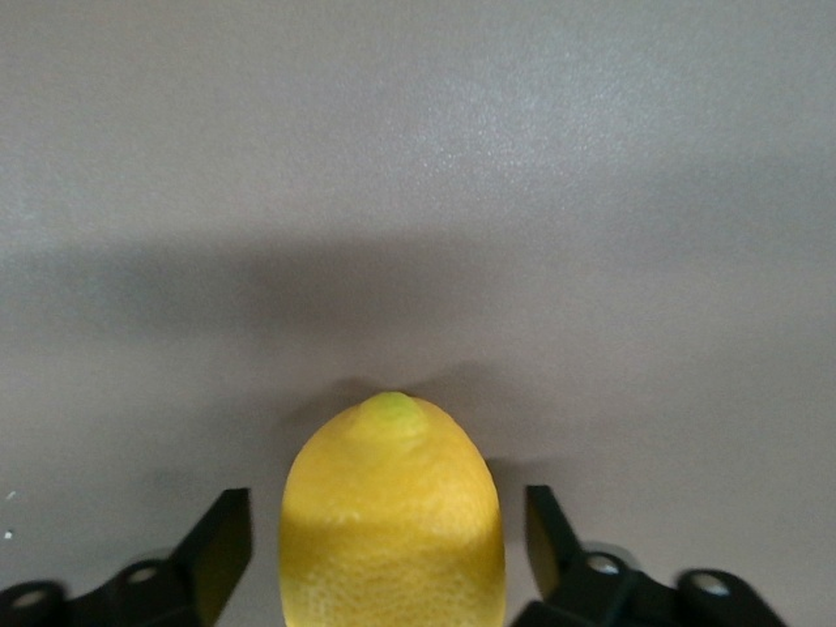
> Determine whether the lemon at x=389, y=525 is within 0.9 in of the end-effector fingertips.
Nope
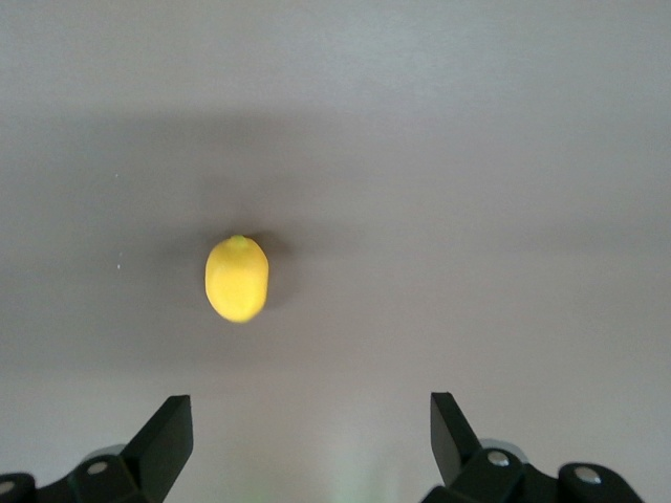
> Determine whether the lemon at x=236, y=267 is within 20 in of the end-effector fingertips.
Yep
